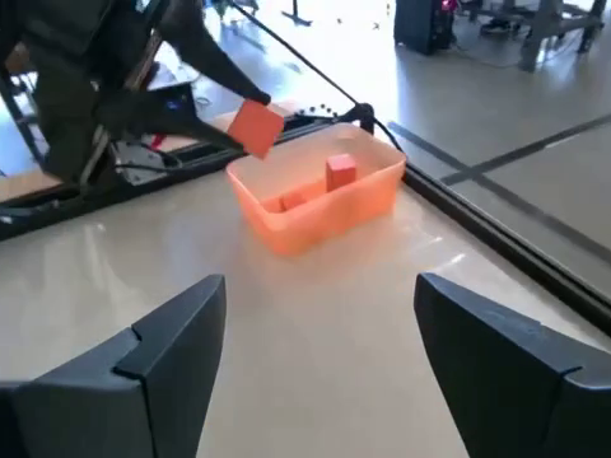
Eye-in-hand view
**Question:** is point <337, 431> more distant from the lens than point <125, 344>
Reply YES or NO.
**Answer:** YES

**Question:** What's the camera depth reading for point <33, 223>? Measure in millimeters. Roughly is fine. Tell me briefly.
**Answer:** Point <33, 223> lies at roughly 521 millimeters from the camera.

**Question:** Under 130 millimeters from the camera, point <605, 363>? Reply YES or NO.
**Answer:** YES

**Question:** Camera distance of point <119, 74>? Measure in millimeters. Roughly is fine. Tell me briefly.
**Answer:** The camera depth at point <119, 74> is 242 millimeters.

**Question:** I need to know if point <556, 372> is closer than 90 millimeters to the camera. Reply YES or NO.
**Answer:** YES

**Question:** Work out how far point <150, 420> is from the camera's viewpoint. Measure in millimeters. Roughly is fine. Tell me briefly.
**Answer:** The camera is separated from point <150, 420> by 61 millimeters.

